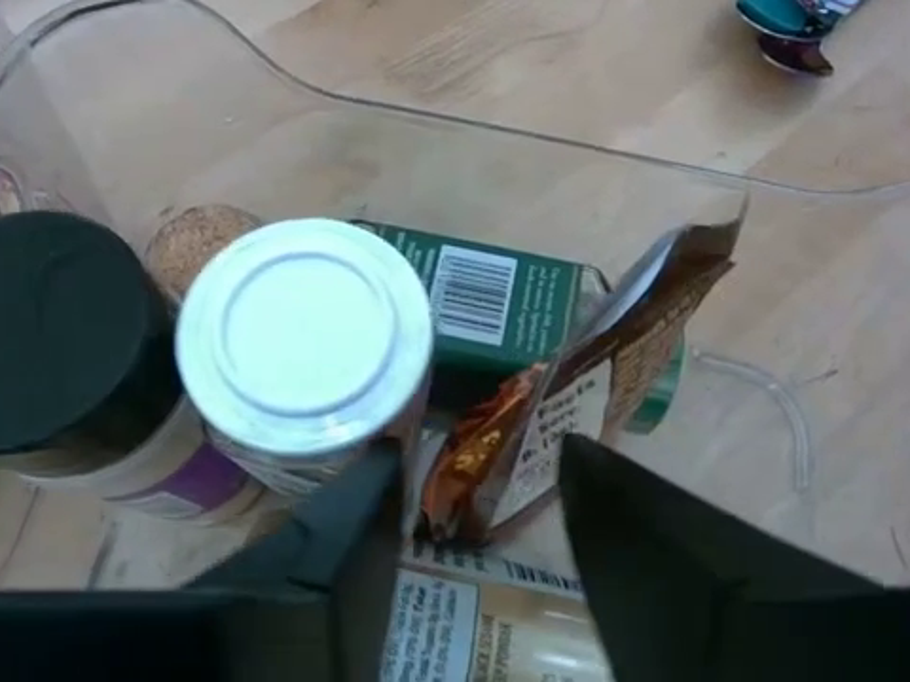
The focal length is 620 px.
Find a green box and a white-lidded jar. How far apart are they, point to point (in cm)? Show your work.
Green box: at (499, 307), depth ≈ 18.3 cm
White-lidded jar: at (304, 338), depth ≈ 10.9 cm
Offset across the image ≈ 4.5 cm
Depth offset = 18.3 - 10.9 = 7.4 cm
Distance = √(offset across the image² + depth offset²) = √(4.5² + 7.4²) = 8.7 cm
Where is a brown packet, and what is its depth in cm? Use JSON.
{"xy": [564, 415], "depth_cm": 12.6}
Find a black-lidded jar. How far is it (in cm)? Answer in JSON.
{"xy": [31, 338], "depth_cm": 10.4}
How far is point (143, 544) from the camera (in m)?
0.20
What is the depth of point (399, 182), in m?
0.25
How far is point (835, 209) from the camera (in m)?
0.25
